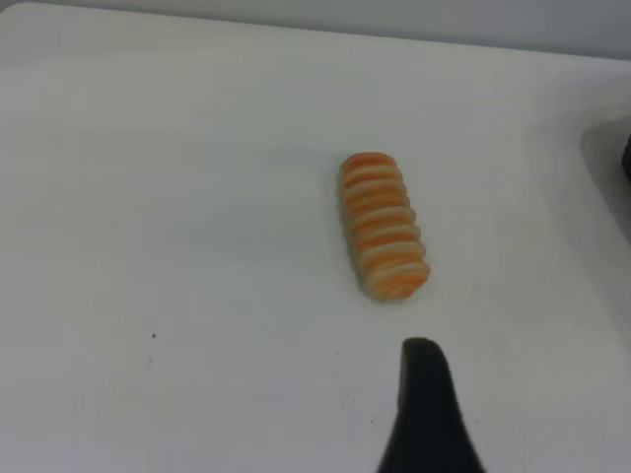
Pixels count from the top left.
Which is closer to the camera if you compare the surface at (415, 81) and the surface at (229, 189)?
The surface at (229, 189).

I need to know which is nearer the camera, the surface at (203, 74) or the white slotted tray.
I can't tell, because I don't see any white slotted tray.

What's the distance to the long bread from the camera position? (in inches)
20.8 inches.

